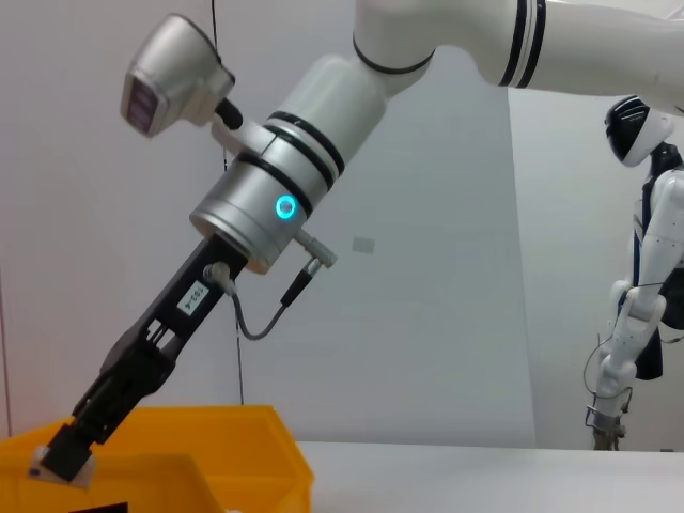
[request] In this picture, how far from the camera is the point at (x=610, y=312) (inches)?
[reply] ~74.7in.
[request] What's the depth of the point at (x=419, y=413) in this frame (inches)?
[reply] ~34.0in.
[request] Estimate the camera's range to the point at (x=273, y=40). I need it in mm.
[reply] ~924mm.
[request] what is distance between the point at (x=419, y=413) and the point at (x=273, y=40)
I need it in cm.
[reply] ~55.4cm.
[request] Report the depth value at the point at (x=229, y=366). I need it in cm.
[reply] ~92.1cm.
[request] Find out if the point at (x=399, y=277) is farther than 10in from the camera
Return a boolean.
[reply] True
